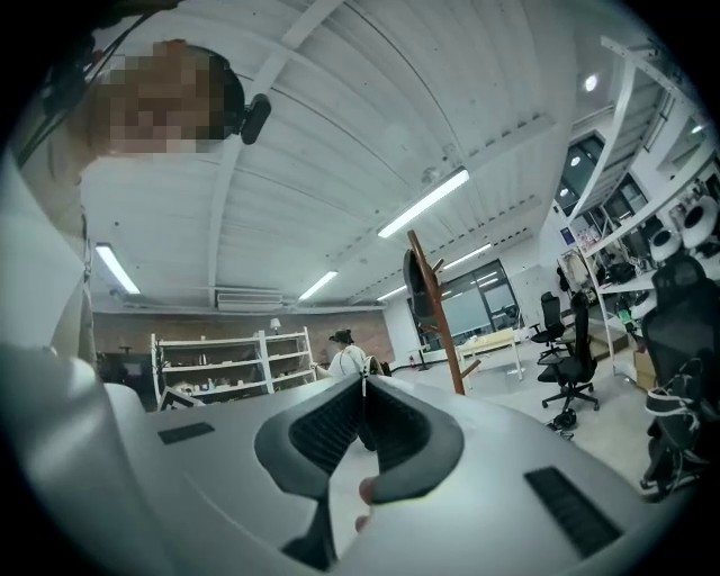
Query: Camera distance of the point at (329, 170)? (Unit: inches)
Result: 55 inches.
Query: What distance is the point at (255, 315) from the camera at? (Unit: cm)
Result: Estimated at 359 centimetres.
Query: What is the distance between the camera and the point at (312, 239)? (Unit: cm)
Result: About 234 centimetres.
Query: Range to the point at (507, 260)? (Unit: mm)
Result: The depth is 3983 millimetres.
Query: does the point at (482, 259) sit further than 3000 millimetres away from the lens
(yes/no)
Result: Yes.
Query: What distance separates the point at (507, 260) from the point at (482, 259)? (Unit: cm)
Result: My estimate is 80 centimetres.
